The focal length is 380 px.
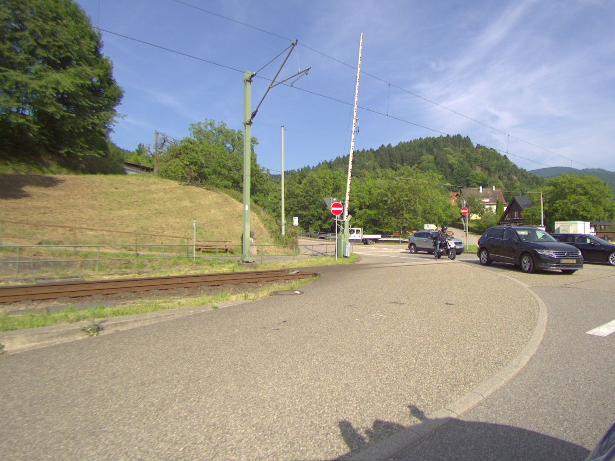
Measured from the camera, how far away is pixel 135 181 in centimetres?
3127

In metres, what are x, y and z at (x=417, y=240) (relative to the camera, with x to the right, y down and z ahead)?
(7.69, 0.67, 26.35)

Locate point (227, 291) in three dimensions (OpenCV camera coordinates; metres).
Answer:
(-1.78, 1.31, 8.63)

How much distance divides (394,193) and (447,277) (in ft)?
153

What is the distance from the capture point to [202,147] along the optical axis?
4434cm

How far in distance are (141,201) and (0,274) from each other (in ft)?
44.6

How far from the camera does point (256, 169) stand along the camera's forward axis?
47192 millimetres

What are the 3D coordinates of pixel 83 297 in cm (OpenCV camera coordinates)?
(-483, 140, 853)

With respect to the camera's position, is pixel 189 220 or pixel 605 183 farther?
pixel 605 183

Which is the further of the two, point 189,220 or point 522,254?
point 189,220

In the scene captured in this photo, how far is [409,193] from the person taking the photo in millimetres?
56550

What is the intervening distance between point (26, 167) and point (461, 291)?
31.4m

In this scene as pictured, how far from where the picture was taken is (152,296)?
341 inches

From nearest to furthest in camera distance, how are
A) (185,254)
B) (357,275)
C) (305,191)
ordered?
(357,275) < (185,254) < (305,191)

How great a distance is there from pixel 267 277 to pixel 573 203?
6655cm

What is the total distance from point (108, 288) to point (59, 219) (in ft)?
39.7

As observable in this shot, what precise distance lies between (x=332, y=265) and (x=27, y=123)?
25409 mm

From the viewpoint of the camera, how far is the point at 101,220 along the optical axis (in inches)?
788

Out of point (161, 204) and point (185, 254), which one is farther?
point (161, 204)

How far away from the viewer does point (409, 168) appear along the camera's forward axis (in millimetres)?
58819

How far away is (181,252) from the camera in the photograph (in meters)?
19.1

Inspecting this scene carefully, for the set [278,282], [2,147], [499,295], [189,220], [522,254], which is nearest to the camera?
[499,295]

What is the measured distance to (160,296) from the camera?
28.6ft
